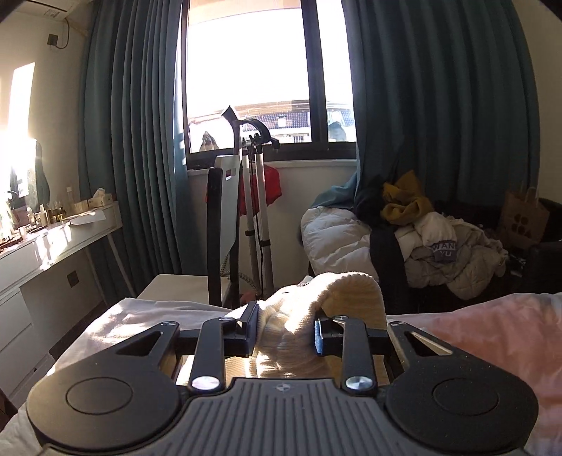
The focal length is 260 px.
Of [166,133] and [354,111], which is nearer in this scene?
[354,111]

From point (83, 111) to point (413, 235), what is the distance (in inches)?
81.32

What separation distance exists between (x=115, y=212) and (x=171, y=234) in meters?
0.388

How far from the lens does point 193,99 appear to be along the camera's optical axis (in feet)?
4.545

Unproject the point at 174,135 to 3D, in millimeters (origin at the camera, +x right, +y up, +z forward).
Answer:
(-603, 602, 1268)

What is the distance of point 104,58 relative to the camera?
3.585 ft

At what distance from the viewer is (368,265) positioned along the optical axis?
2.846ft

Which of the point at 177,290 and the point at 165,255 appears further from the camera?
the point at 165,255

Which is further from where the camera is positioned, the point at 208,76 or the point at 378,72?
the point at 208,76

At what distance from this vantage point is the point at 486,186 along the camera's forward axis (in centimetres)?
119.5

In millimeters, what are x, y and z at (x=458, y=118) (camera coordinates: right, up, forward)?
(976, 708, 1102)

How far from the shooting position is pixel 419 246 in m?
0.874

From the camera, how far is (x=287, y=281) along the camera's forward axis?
1.486 metres

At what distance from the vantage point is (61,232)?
3.002ft

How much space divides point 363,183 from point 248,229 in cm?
60.4

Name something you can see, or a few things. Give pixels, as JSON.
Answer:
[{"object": "cream garment", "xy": [327, 298]}]

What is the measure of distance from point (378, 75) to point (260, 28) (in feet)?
2.678

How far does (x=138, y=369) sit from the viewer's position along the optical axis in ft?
0.200
